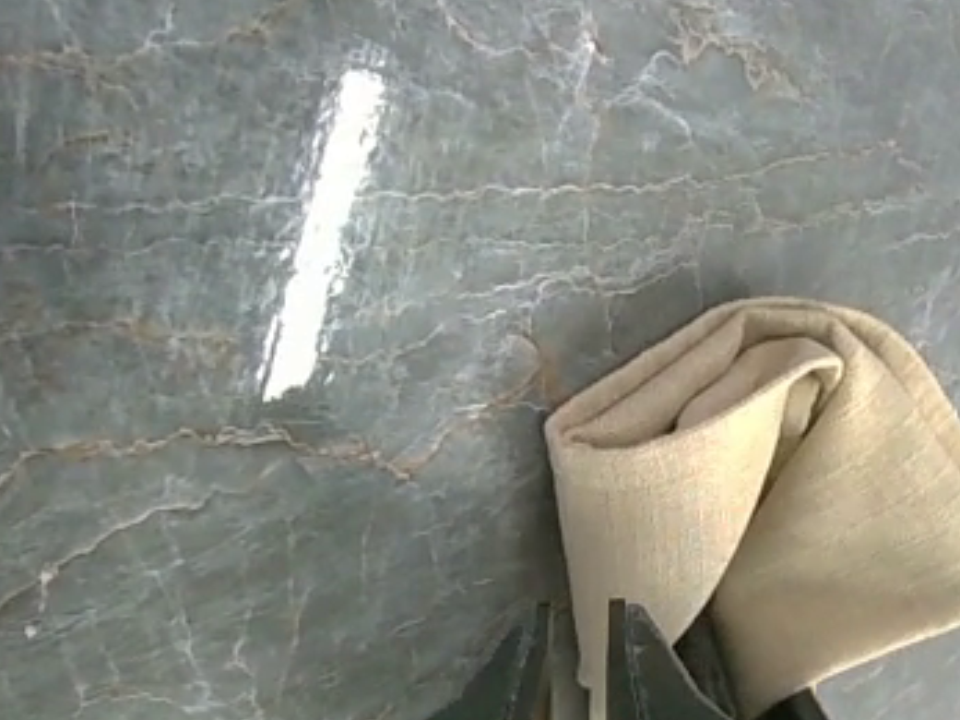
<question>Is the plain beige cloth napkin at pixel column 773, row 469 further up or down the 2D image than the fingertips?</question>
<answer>Up.</answer>
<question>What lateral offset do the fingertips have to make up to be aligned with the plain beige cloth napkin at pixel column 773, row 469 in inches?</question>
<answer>Right: 1.8 in.</answer>
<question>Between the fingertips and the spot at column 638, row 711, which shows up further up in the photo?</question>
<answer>The fingertips.</answer>
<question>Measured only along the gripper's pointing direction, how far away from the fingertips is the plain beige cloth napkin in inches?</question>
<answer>Approximately 3.6 in.</answer>
